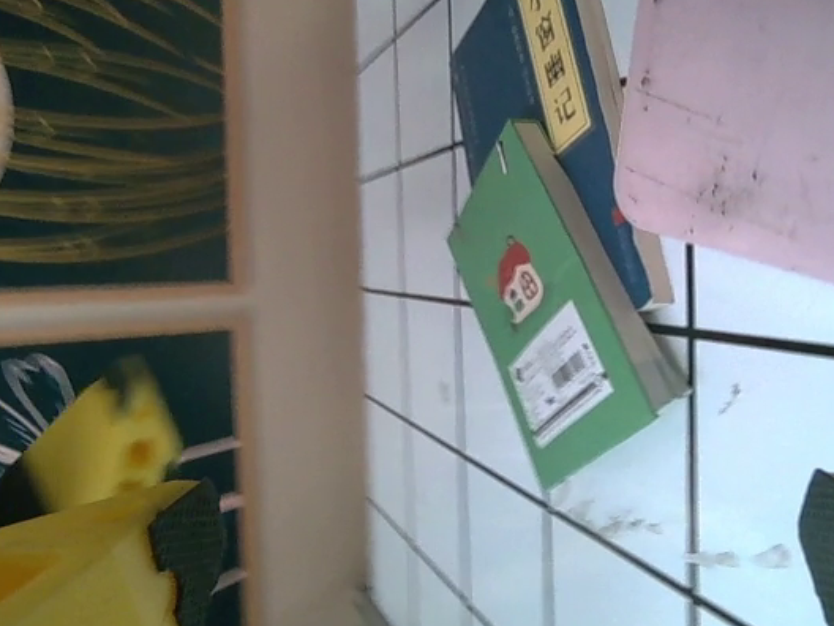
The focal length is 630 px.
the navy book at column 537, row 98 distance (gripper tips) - 233 mm
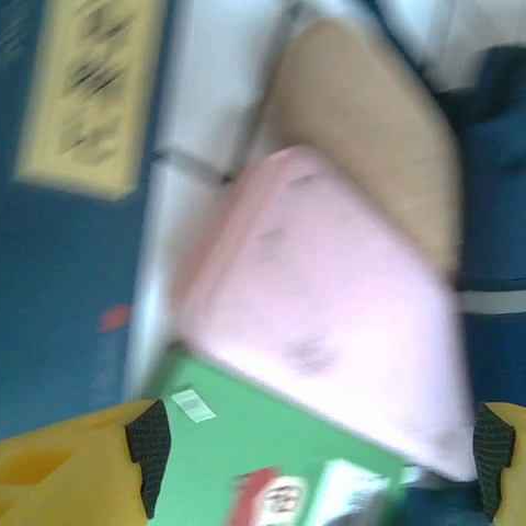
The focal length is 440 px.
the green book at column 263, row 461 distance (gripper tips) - 91 mm
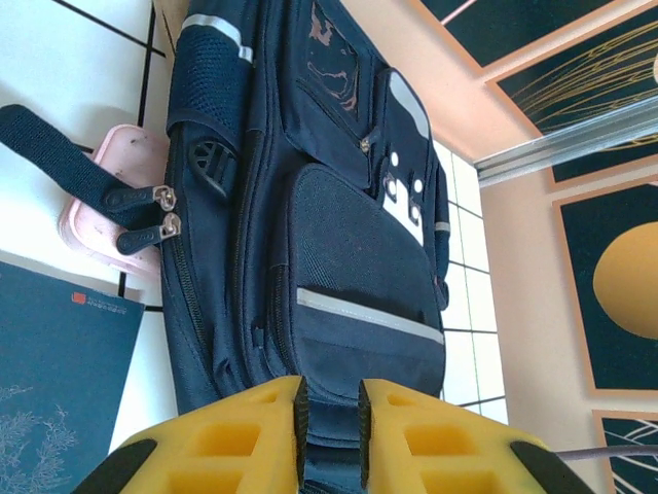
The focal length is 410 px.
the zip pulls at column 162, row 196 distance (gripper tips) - 171 mm
